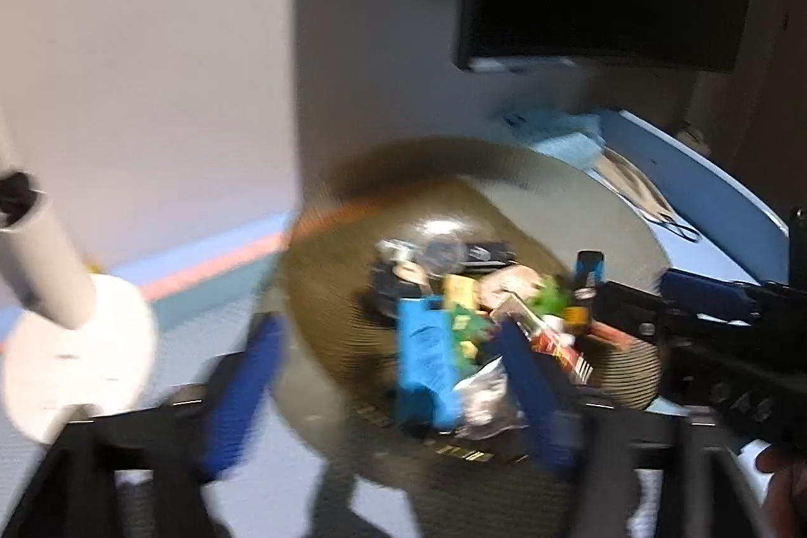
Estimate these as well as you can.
<question>Could a parallel gripper set to 5 cm close around the blue block?</question>
<answer>Yes</answer>
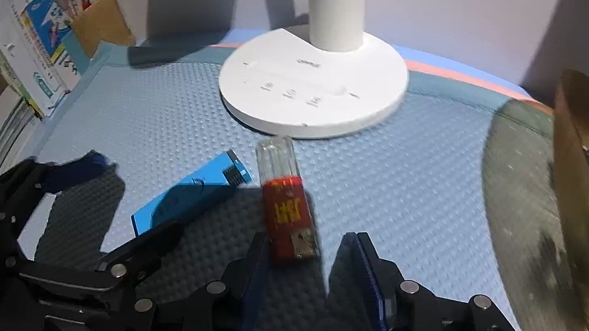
<question>Could a parallel gripper set to 1 cm close around the red USB stick?</question>
<answer>No</answer>
